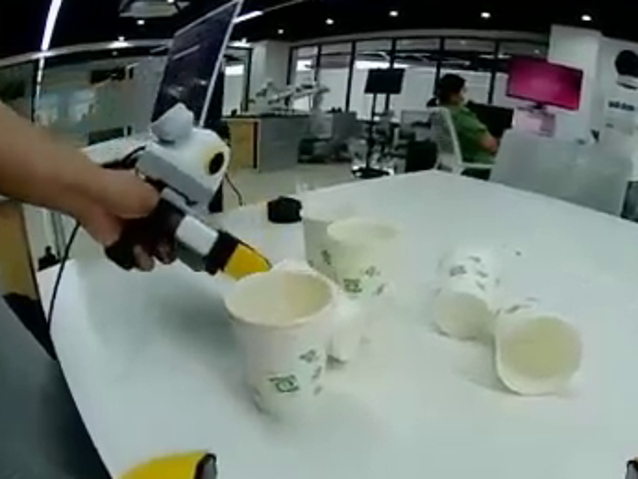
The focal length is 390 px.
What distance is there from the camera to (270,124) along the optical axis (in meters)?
4.53

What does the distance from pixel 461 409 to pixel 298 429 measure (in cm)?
11.9

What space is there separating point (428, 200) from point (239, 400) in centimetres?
65.8

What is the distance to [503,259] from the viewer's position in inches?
20.18

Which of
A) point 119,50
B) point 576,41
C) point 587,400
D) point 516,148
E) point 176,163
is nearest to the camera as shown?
point 587,400

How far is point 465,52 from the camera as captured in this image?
4.43 metres

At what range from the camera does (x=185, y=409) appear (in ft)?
0.84

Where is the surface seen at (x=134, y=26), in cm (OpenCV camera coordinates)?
(-287.6, -303.4, 461.2)

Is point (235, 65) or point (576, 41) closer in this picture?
point (576, 41)

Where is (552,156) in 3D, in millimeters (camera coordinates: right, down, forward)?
(743, -290, 1089)

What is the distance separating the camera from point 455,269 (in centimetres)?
36.2

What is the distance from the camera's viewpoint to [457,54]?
176.29 inches

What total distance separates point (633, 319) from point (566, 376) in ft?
0.63

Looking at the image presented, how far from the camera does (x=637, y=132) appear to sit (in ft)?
4.82

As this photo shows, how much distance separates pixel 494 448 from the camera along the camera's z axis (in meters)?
0.21

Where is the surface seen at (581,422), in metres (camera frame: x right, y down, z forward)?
(0.189, 0.138, 0.218)

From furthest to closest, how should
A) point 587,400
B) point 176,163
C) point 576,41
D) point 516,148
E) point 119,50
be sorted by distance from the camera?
point 119,50
point 576,41
point 516,148
point 176,163
point 587,400

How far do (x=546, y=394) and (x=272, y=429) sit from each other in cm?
21.4

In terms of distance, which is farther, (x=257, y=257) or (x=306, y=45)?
(x=306, y=45)

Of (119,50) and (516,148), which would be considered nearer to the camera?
(516,148)

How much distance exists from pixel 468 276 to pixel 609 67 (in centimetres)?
480.9

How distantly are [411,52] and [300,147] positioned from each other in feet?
6.38

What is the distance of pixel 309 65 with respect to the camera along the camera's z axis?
5.35m
